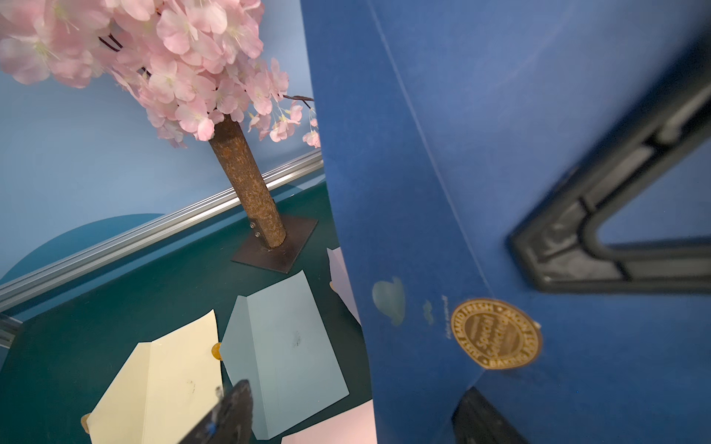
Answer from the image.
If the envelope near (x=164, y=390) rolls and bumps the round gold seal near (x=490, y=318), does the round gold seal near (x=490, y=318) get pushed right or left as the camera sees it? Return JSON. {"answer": "right"}
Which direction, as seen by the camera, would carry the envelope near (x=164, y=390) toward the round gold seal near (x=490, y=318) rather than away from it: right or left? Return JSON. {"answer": "right"}
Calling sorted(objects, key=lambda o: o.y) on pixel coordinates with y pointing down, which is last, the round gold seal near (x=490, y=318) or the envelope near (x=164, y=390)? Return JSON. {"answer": "the envelope"}
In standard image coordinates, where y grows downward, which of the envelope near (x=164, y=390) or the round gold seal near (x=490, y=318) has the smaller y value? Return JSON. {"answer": "the round gold seal"}
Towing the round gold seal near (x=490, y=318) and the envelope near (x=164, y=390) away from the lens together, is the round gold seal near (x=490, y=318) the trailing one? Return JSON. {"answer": "yes"}
